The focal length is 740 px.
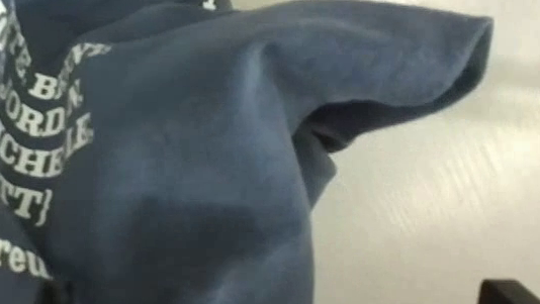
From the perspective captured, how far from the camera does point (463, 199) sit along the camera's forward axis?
1.257 ft

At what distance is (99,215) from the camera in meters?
0.211

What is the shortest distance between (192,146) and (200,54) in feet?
0.082

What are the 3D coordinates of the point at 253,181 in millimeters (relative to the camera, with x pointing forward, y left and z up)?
(202, 5, -8)

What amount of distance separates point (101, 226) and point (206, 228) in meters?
0.031

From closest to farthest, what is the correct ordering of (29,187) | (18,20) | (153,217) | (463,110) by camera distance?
(153,217) → (29,187) → (18,20) → (463,110)

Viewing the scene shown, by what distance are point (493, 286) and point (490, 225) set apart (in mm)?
242

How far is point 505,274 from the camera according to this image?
0.413m

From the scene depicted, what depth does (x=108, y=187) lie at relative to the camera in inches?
8.23

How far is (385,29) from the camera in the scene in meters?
0.195

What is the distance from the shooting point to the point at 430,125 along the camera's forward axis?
359 millimetres

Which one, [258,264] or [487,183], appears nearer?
[258,264]

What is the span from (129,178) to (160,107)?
2.2cm

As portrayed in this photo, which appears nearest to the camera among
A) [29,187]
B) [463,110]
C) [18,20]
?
[29,187]

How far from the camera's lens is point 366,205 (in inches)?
14.13

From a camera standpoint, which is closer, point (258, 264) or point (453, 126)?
point (258, 264)

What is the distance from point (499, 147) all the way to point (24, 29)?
9.15 inches

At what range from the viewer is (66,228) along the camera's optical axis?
0.217 meters

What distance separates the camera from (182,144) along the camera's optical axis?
202 millimetres

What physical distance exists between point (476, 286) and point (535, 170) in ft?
0.216

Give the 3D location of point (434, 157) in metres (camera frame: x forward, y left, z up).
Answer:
(0.366, -0.074, -0.003)

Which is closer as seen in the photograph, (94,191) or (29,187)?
(94,191)

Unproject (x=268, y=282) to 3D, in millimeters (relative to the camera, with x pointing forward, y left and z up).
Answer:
(217, 1, -38)
